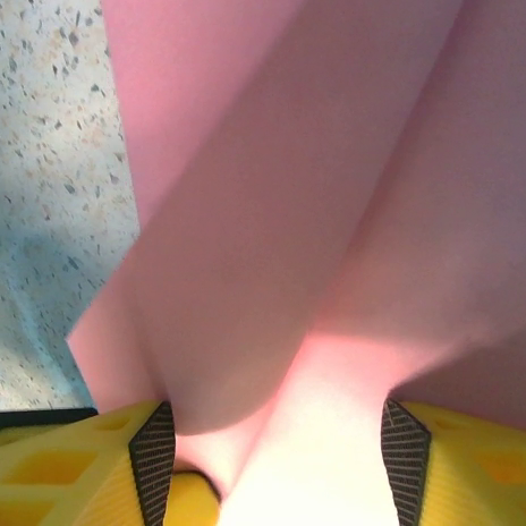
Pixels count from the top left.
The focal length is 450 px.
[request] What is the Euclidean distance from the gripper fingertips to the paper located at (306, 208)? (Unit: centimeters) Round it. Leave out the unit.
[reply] 5
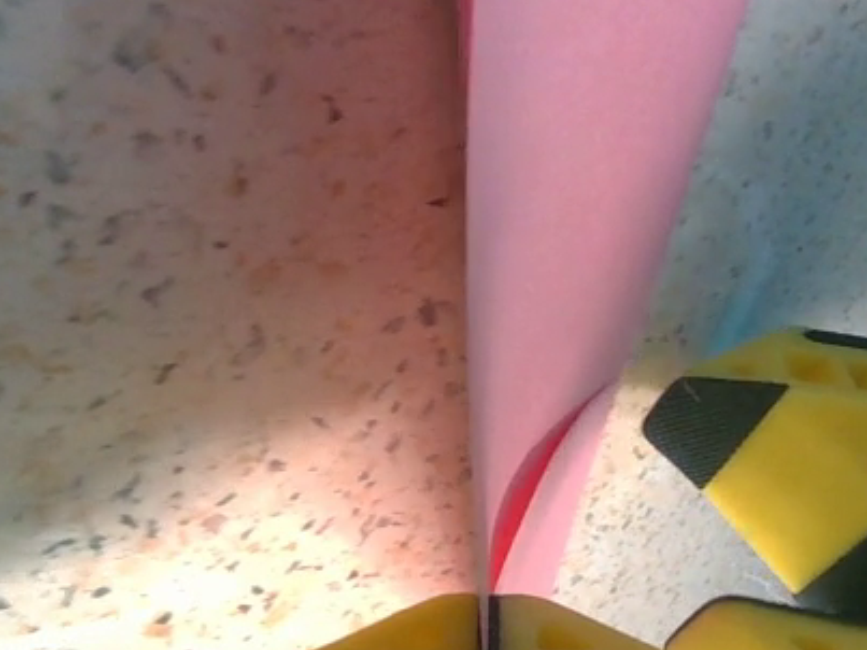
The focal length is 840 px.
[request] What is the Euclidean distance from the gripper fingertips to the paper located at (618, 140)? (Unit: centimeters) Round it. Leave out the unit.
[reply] 7
